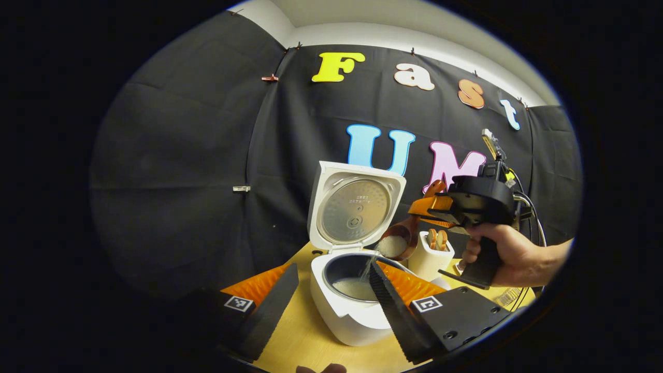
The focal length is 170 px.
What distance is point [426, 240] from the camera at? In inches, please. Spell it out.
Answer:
Twenty inches.
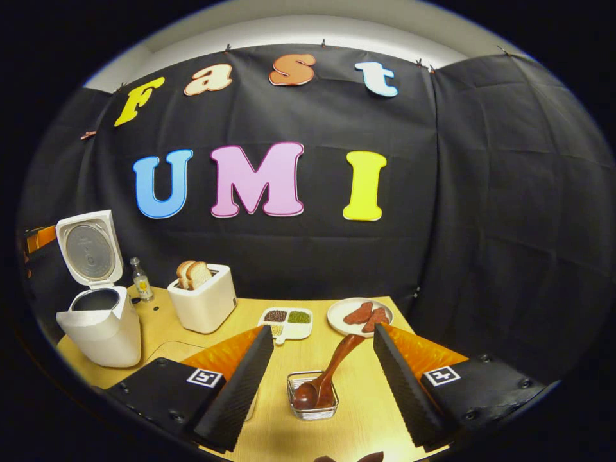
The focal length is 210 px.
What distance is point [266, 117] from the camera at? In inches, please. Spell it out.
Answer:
Twenty-seven inches.
